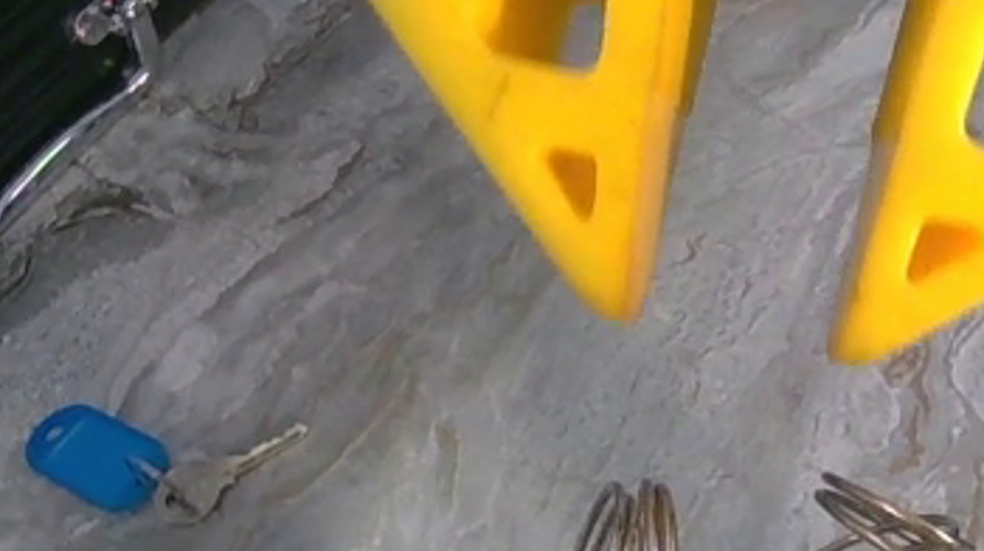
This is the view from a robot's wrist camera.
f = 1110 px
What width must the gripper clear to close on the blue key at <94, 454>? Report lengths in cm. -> roughly 2.3 cm
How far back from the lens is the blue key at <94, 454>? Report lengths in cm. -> Around 29.5 cm.
